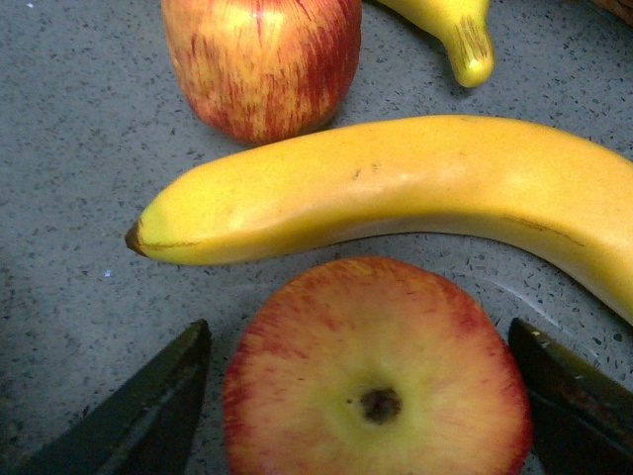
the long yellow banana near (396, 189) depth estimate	11.7 cm.
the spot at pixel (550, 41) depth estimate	18.2 cm.
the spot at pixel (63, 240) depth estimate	14.6 cm.
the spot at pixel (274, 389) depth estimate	7.3 cm.
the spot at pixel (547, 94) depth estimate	17.0 cm.
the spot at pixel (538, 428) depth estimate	8.2 cm.
